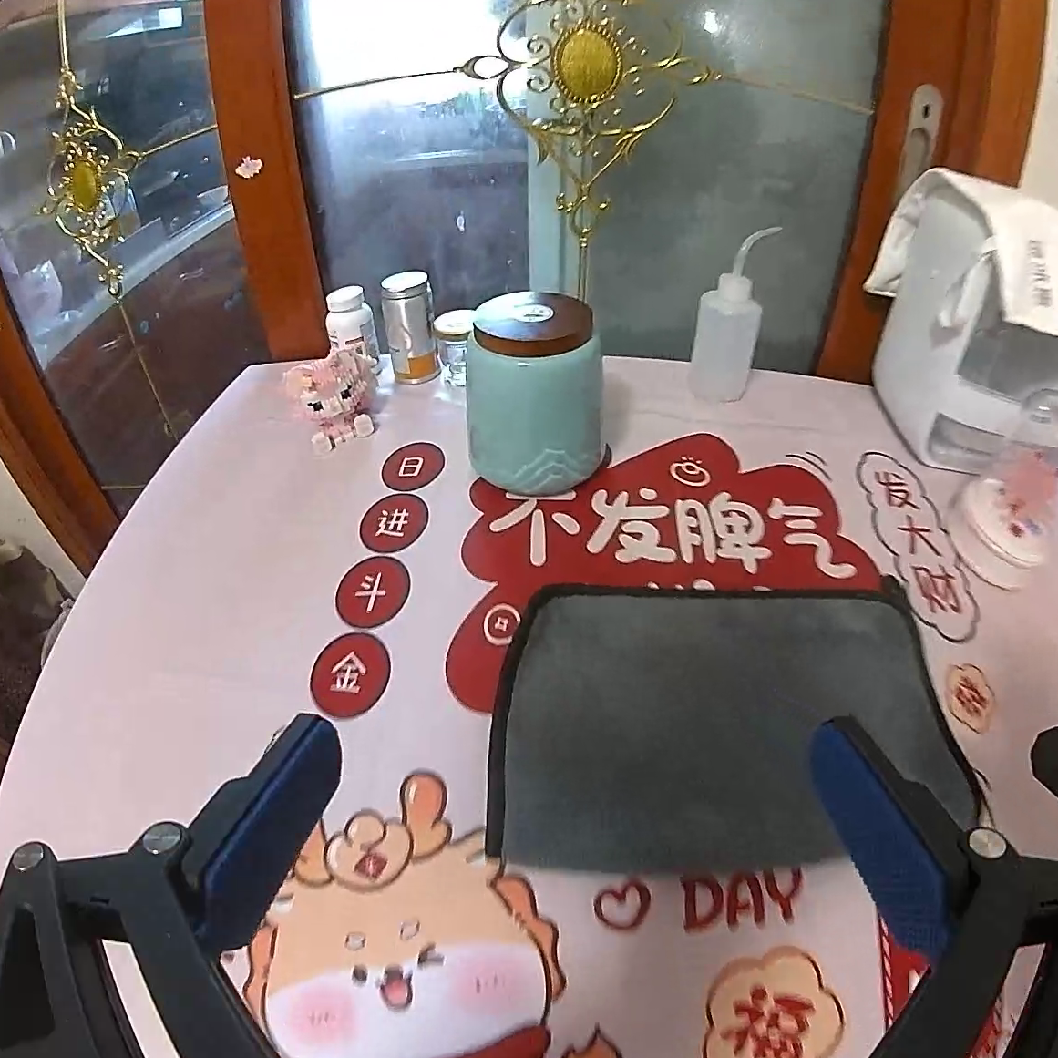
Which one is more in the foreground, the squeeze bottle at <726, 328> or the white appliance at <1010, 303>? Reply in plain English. That would be the white appliance.
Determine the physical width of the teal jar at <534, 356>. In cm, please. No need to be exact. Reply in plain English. I'd say 10cm.
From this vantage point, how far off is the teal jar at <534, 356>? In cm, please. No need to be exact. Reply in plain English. Its depth is about 36cm.
